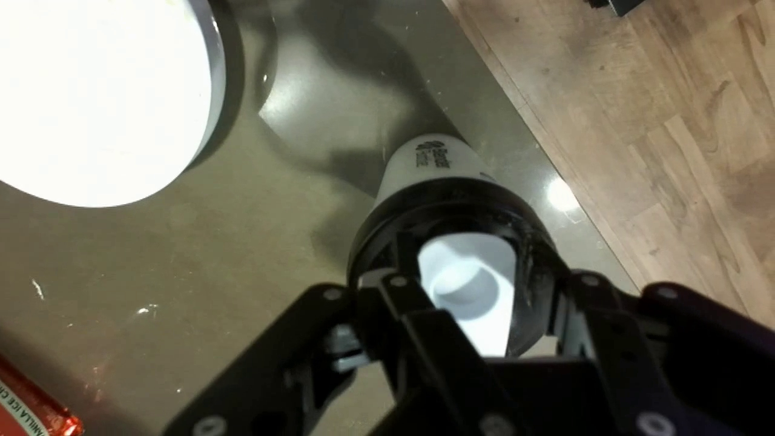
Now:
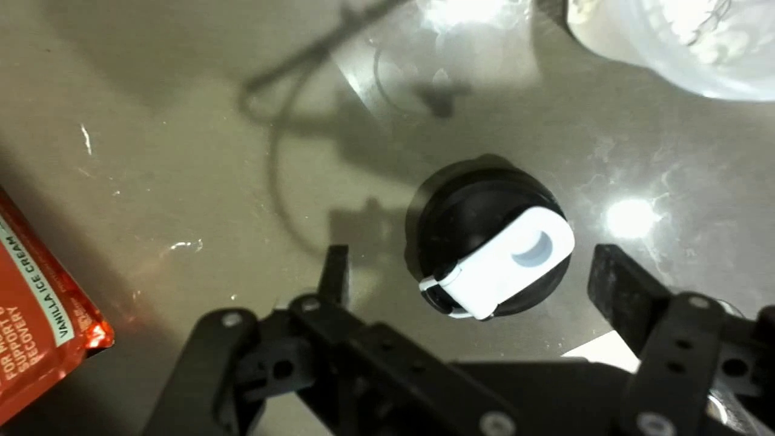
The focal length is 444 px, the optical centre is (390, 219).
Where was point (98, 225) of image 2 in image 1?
[57, 348]
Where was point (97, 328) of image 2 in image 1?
[68, 421]
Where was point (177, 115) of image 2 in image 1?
[112, 269]
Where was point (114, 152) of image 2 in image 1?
[63, 297]
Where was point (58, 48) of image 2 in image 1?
[3, 228]
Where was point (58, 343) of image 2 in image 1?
out of view
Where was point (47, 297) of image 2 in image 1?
[23, 413]
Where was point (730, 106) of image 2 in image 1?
hidden
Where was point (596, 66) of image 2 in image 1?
hidden
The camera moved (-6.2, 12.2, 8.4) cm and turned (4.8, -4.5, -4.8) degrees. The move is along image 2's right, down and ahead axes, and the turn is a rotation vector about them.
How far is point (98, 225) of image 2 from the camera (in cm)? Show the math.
In image 1: (57, 348)
Lens distortion: small
Corrected for the turn = (57, 348) rotated by (-4.8, 4.5, 4.8) degrees = (91, 355)
Disparity in y = 355 − 225 = 130 px
Pixels from centre = 355 − 219 = 136 px
Depth = (focal length × move down − pixels from centre × move ahead) / disparity = (444 × 12.2 − 136 × 8.4) / 130 = (5416.8 − 1142.4) / 130 = 4274.4 / 130 = 32.9 cm
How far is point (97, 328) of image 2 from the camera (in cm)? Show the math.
In image 1: (68, 421)
Lens distortion: small
Corrected for the turn = (68, 421) rotated by (-4.8, 4.5, 4.8) degrees = (91, 429)
Disparity in y = 429 − 328 = 101 px
Pixels from centre = 429 − 219 = 210 px
Depth = (focal length × move down − pixels from centre × move ahead) / disparity = (444 × 12.2 − 210 × 8.4) / 101 = (5416.8 − 1764) / 101 = 3652.8 / 101 = 36.2 cm
